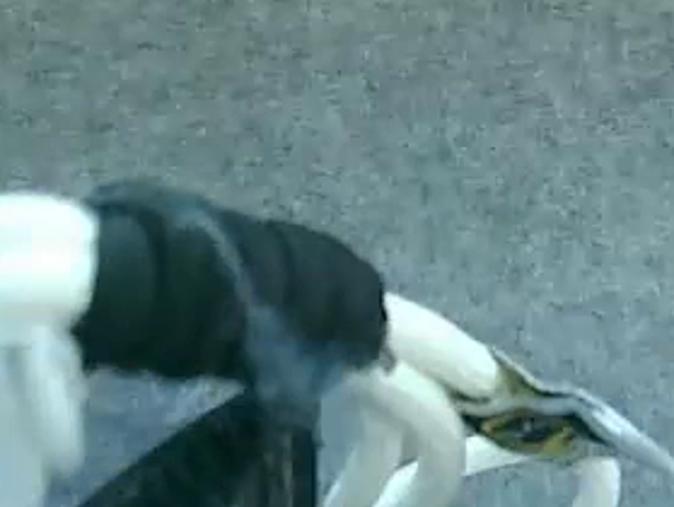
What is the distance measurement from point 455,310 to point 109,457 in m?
0.092

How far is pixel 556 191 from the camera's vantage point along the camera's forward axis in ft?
0.991

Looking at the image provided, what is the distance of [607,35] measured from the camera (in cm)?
33.3

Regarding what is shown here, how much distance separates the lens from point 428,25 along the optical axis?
33.6 centimetres

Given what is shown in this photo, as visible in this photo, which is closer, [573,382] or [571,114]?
[573,382]

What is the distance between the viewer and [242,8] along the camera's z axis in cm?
34.3

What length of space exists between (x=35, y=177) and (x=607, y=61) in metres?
0.172

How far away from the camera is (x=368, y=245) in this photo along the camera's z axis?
294 millimetres

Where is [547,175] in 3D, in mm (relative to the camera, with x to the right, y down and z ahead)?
(60, -22, 305)

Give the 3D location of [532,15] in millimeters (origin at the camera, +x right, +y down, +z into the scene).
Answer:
(62, -75, 338)

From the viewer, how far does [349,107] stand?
0.321 meters

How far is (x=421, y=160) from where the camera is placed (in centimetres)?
30.9

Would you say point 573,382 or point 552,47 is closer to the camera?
point 573,382

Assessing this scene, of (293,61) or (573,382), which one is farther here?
(293,61)

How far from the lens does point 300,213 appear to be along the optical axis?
0.300 m

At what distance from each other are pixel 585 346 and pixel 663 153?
0.068 m

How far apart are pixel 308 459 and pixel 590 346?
0.173 metres

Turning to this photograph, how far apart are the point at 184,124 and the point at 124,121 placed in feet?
0.057

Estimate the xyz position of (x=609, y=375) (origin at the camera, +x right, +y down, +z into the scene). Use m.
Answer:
(0.069, 0.031, 0.272)

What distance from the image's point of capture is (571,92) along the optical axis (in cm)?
32.1

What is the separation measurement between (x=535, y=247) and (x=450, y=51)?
0.074 meters
